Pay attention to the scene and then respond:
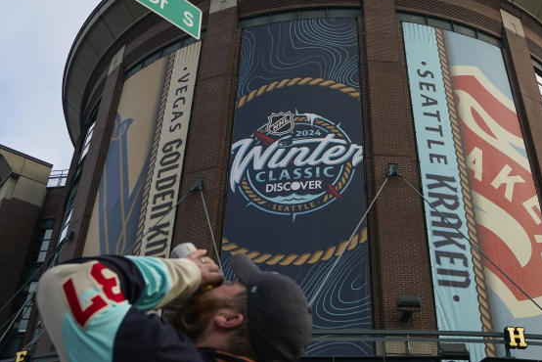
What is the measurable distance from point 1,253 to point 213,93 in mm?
16429

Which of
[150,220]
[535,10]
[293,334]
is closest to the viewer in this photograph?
[293,334]

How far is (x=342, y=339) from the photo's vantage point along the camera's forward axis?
15519 mm

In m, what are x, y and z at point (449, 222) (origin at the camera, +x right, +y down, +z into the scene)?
(4.92, 1.15, 18.20)

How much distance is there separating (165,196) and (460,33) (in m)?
11.5

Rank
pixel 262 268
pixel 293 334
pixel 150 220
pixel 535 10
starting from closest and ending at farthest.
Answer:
pixel 293 334
pixel 262 268
pixel 150 220
pixel 535 10

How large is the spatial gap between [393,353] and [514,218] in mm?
5909

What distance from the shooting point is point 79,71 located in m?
29.5

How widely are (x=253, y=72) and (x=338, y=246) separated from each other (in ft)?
23.1

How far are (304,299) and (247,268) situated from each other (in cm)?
27

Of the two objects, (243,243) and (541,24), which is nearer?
(243,243)

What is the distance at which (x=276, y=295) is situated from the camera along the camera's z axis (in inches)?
103

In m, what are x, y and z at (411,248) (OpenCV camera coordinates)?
(3.73, 1.81, 17.65)

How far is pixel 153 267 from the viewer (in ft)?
7.97

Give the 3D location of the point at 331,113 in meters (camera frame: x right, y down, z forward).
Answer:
(1.82, -2.06, 20.21)

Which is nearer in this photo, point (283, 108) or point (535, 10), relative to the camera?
point (283, 108)

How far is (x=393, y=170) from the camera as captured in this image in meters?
18.7

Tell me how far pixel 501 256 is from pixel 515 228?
1.24 m

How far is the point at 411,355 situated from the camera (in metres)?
13.9

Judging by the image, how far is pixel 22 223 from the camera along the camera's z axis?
34148 mm

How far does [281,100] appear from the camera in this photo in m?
20.8

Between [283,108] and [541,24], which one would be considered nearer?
[283,108]

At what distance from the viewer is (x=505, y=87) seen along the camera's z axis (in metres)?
22.3
